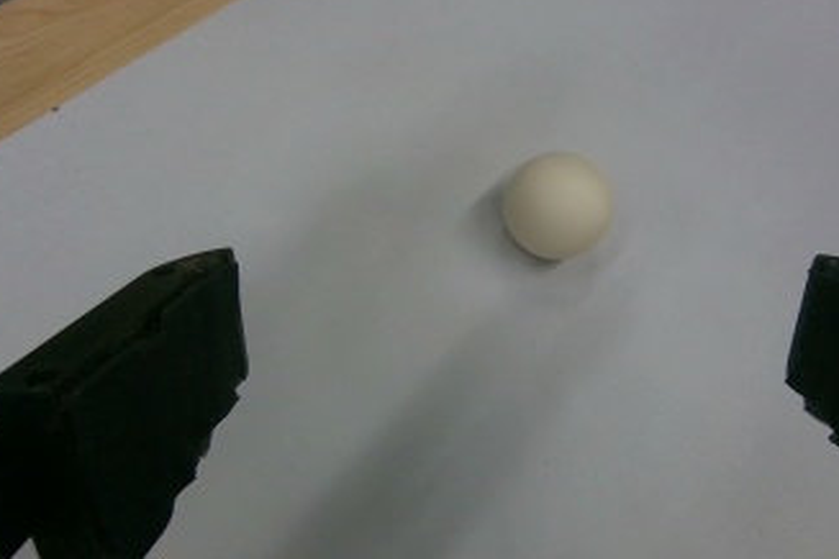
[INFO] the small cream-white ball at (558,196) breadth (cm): 3.9
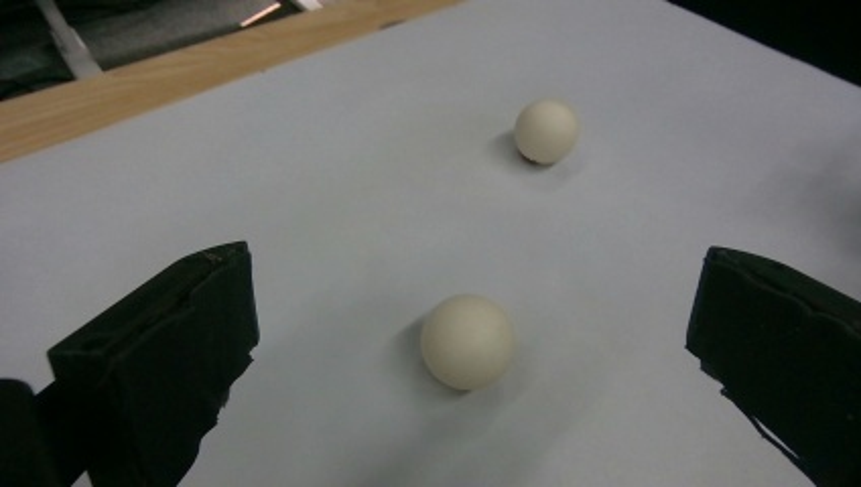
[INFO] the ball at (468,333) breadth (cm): 3.8
